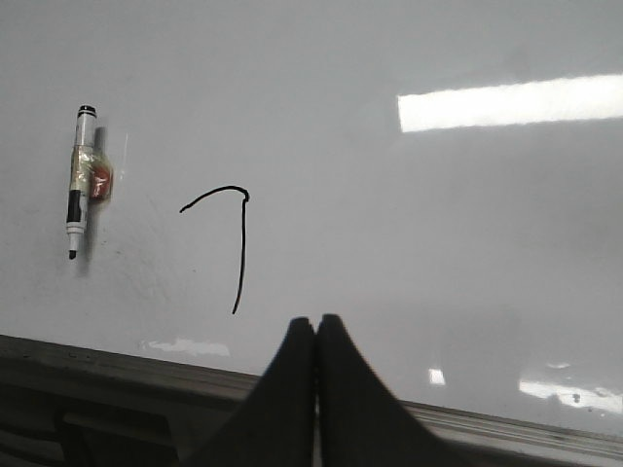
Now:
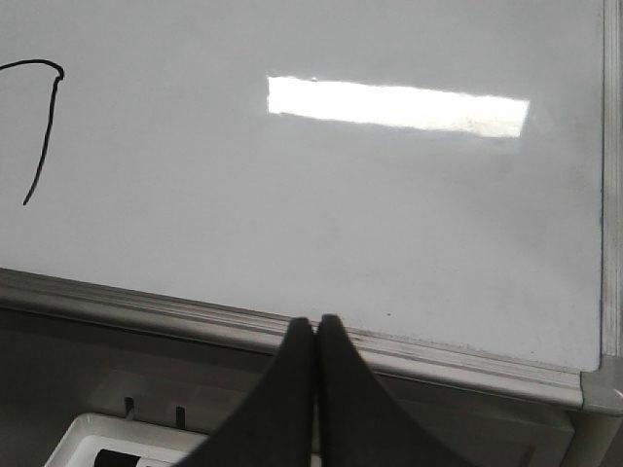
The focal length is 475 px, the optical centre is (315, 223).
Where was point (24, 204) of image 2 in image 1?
[234, 313]
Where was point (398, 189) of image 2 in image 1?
[581, 272]
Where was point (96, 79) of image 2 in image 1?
[275, 197]
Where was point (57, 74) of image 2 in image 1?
[244, 197]
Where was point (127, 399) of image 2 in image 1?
out of view
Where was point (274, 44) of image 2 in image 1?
[425, 138]
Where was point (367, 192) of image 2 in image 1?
[546, 278]
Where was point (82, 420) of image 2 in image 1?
out of view
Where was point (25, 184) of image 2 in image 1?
[232, 296]
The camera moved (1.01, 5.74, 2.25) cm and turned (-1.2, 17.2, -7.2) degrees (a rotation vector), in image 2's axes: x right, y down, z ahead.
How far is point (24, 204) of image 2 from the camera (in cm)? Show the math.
Same point in image 1: (234, 313)
Lens distortion: small
Without the rotation = (234, 313) rotated by (1.2, -17.2, 7.2) degrees = (63, 290)
Disparity in y = 290 - 204 = 86 px
Pixels from centre = 290 - 223 = 67 px
Depth = (focal length · move down - pixels from centre · move ahead) / disparity = (475 · 5.74 - 67 · 2.25) / 86 = (2726.5 - 150.75) / 86 = 2575.75 / 86 = 30.0 cm
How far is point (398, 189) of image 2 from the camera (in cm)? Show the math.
Same point in image 1: (581, 272)
Lens distortion: small
Without the rotation = (581, 272) rotated by (1.2, -17.2, 7.2) degrees = (410, 278)
Disparity in y = 278 - 189 = 89 px
Pixels from centre = 278 - 223 = 55 px
Depth = (focal length · move down - pixels from centre · move ahead) / disparity = (475 · 5.74 - 55 · 2.25) / 89 = (2726.5 - 123.75) / 89 = 2602.75 / 89 = 29.2 cm
